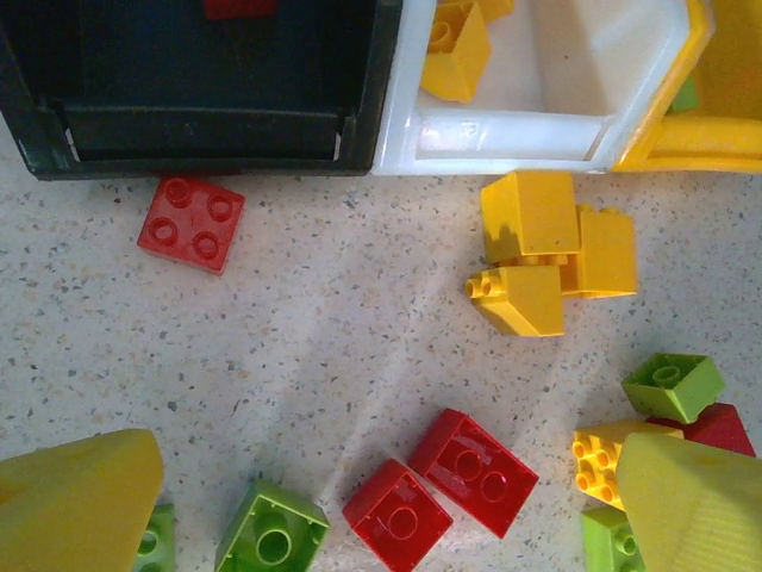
Is it the red two-by-two brick @ (194, 215) or the green brick @ (673, 386) that is farther from the gripper's fingertips?
(a) the green brick (b) the red two-by-two brick
Answer: a
To widen the gap from the red lego @ (458, 458), which vertical direction should the gripper move in the picture?
(a) down (b) up
Answer: b
Could you check if the red lego @ (458, 458) is to the left or right of the red two-by-two brick @ (194, 215) in this image?
(a) left (b) right
Answer: b
